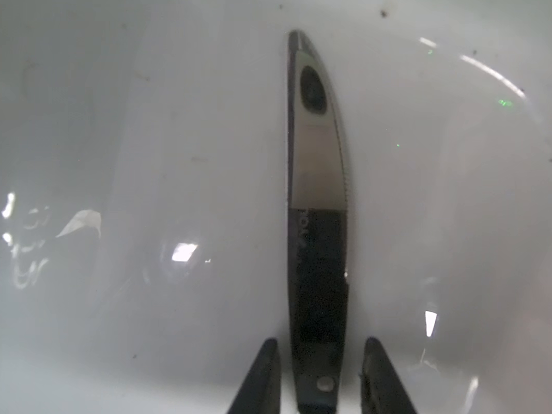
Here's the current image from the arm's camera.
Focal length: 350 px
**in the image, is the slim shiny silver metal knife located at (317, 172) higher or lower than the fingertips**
higher

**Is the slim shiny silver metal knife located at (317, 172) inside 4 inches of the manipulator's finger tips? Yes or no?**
yes

